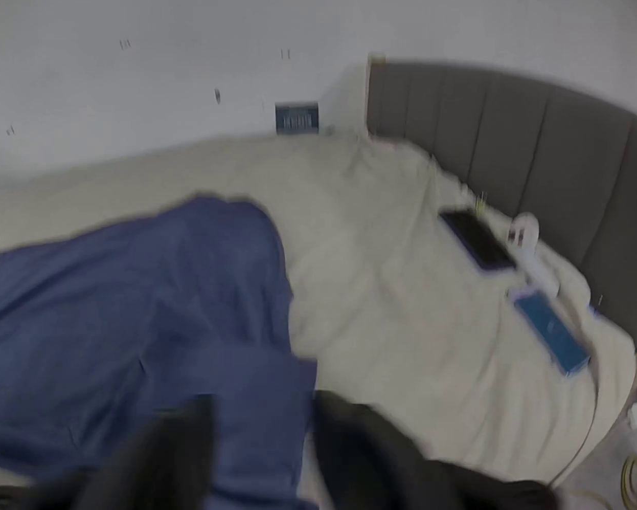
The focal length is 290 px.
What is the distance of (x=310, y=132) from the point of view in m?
1.149

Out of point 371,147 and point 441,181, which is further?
point 371,147

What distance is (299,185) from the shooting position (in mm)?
592

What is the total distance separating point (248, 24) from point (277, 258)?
3.271 feet

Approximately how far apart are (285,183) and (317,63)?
733 mm

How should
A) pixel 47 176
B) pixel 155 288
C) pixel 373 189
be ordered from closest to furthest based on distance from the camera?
pixel 155 288, pixel 373 189, pixel 47 176

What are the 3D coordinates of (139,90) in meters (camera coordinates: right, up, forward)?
(-0.650, 0.648, 0.852)

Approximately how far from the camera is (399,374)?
0.262 m

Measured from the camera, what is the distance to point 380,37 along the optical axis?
0.988m

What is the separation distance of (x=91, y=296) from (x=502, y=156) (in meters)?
0.721

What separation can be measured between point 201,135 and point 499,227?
1.053 m

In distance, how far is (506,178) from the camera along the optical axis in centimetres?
47.5

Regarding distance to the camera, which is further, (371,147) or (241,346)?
(371,147)

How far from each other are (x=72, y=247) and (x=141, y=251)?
158 mm

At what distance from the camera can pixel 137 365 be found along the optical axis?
0.771 ft

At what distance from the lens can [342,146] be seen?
85.0 cm

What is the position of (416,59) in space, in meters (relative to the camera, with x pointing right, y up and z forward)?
(0.466, 0.856, 1.070)

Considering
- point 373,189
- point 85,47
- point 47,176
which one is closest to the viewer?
point 373,189

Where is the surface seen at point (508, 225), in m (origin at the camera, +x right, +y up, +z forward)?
(0.338, 0.055, 0.450)

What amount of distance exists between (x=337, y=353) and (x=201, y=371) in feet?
0.439

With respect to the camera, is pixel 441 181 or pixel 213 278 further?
pixel 441 181

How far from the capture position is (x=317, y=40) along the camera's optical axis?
945 millimetres

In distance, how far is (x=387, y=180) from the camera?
621mm
